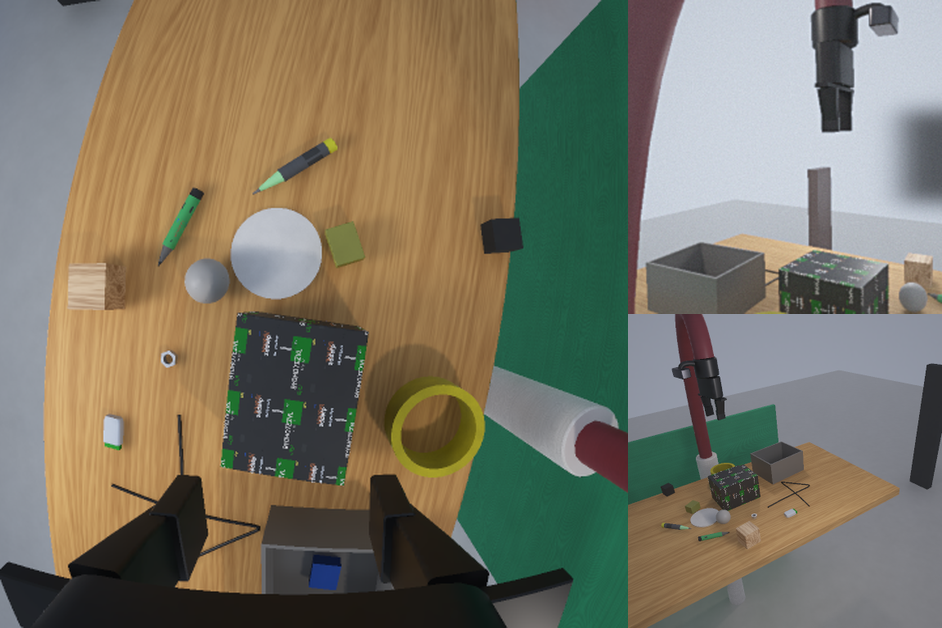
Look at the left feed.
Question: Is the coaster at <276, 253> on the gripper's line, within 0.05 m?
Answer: no

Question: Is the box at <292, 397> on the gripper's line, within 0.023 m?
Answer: yes

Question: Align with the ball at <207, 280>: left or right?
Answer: left

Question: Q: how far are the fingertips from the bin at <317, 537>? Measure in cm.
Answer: 28.0 cm

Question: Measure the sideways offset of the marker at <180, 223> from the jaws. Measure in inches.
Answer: left by 5.0 in

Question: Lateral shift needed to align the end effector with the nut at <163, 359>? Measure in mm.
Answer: left by 147 mm

